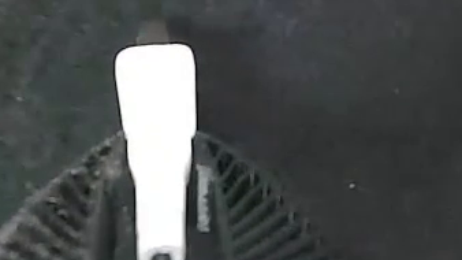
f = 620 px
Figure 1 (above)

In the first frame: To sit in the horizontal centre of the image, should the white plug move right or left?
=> right
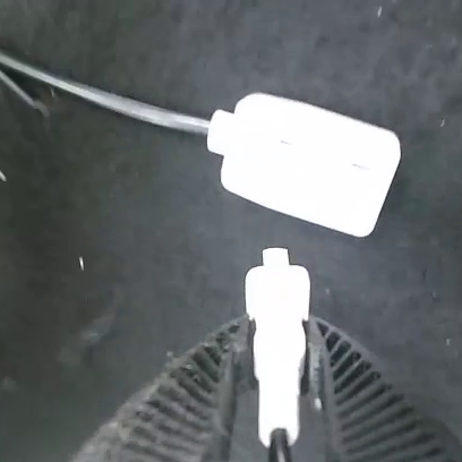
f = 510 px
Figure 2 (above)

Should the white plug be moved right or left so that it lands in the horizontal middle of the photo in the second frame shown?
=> left
